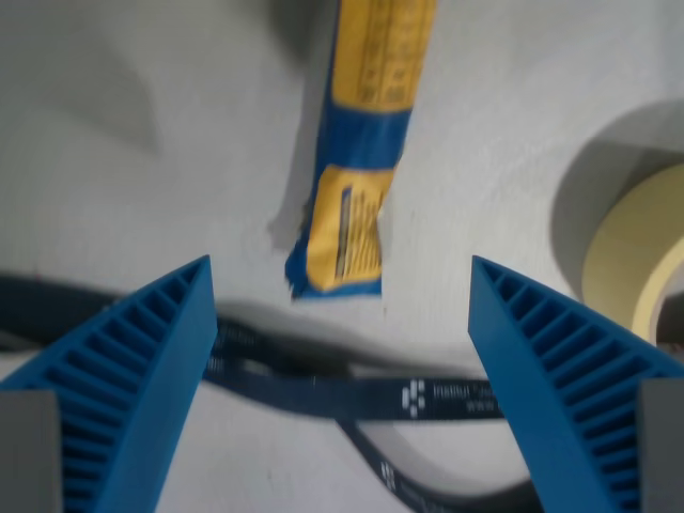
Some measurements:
Does this frame include the table? Answer in JSON. Answer: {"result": true}
Depth to the dark printed lanyard seen at (363, 394), please. Measure in m. Answer in JSON. Answer: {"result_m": 0.286}
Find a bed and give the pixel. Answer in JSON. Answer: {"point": null}
Give a pixel on a tape roll, and its distance along the optical axis in m. Answer in JSON. Answer: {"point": [637, 273], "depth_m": 0.240}
